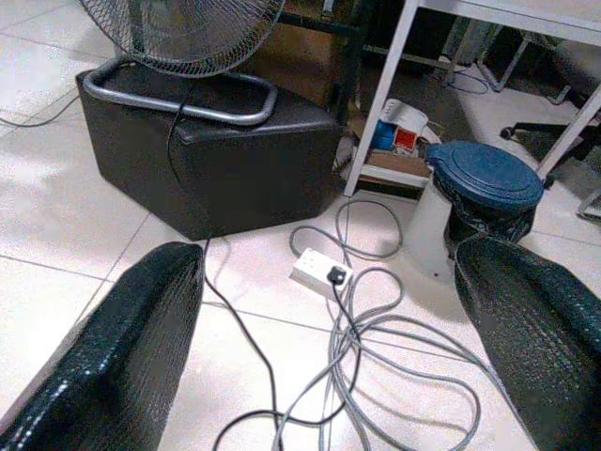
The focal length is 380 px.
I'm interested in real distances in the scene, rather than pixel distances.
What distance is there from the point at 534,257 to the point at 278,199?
962 millimetres

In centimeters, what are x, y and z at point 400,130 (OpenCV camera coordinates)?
(32.7, -29.2, 121.2)

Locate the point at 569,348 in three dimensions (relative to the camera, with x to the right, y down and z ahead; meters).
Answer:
(0.046, 0.021, 0.065)

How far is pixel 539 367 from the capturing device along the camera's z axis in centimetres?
7.3

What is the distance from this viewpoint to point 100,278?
2.954 ft

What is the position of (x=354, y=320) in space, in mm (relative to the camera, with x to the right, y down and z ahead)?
(135, 233, 907)

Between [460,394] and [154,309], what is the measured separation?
3.014 feet

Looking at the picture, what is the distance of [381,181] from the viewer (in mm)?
1240

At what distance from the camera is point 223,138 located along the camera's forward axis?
0.831 meters

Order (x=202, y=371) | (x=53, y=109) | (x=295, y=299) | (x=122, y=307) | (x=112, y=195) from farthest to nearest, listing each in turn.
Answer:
(x=53, y=109), (x=112, y=195), (x=295, y=299), (x=202, y=371), (x=122, y=307)

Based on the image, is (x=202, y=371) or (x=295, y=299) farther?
(x=295, y=299)

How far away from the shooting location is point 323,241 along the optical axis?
1090 mm

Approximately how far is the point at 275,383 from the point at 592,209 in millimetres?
1322

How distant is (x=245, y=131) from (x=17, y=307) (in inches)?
24.32

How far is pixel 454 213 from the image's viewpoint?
886 mm

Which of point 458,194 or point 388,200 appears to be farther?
point 388,200

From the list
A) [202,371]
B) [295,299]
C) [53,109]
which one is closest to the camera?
[202,371]

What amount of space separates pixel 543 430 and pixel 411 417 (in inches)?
31.87

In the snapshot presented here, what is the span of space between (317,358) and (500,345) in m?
0.796

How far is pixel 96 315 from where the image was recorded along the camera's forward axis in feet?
0.214

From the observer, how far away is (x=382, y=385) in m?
0.814

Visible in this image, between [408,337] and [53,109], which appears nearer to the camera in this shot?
[408,337]

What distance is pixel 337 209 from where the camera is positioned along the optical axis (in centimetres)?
119.9
